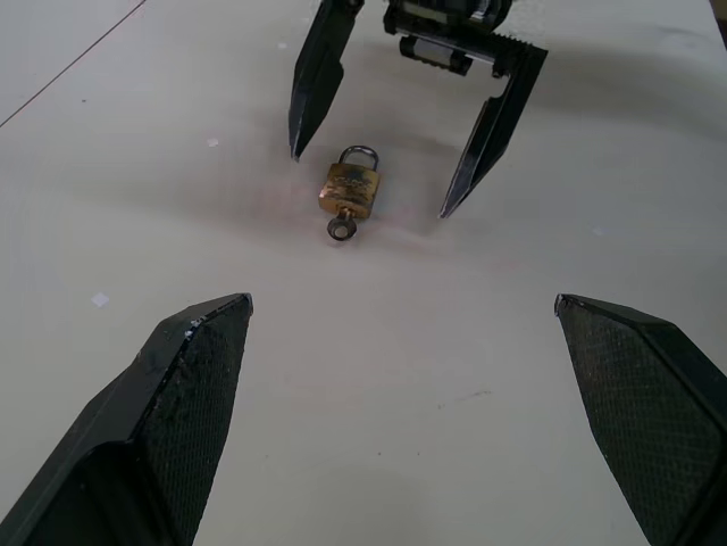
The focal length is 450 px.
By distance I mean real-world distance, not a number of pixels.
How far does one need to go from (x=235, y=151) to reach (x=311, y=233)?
0.061 m

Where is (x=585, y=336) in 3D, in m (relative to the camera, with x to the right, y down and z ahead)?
(0.044, 0.012, 0.089)

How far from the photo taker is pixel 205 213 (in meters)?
0.190

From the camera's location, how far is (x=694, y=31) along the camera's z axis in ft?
1.035

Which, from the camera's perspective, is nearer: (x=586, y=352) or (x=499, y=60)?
(x=586, y=352)

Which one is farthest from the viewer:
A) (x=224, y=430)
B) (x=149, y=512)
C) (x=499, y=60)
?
(x=499, y=60)

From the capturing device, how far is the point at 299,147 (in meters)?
0.199

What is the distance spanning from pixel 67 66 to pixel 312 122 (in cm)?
15.5

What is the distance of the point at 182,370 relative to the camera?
6.7 cm

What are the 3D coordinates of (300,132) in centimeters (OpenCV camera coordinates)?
(-2.8, -6.3, 19.7)

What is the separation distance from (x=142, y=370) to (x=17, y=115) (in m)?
0.229

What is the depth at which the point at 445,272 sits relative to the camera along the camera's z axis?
18.1 cm

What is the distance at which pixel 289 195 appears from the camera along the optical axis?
199 mm

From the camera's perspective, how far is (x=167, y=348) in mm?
69

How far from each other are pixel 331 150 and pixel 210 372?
0.519 ft

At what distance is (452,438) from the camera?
14.0 cm

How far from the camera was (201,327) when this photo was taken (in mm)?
75

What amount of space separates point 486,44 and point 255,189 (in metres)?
0.117

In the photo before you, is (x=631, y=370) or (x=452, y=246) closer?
(x=631, y=370)

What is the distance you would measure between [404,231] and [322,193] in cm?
3.9

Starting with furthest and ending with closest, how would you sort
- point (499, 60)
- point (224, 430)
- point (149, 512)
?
point (499, 60), point (224, 430), point (149, 512)

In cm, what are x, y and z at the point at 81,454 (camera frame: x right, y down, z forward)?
(-3.5, 2.2, 5.5)
